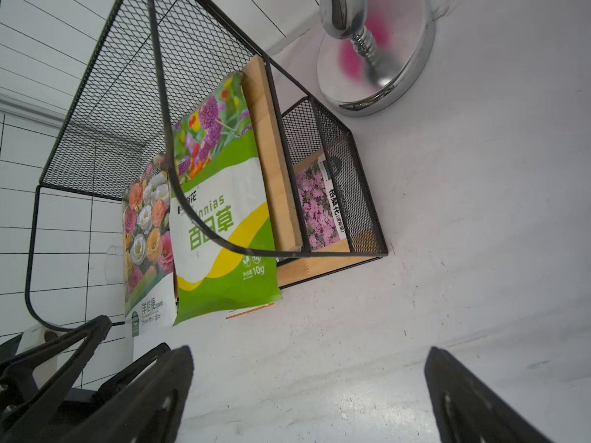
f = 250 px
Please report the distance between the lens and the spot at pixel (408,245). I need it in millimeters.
267 millimeters from the camera.
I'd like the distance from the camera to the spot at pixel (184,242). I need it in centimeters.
The spot at pixel (184,242) sits about 22.1 centimeters away.
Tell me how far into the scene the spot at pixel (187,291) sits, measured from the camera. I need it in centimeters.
About 21.4 centimeters.
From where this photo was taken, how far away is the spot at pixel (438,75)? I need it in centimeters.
Estimated at 26.2 centimeters.
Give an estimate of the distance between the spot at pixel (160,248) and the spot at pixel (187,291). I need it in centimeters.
About 7.9 centimeters, straight-line.
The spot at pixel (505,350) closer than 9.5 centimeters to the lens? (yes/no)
No.
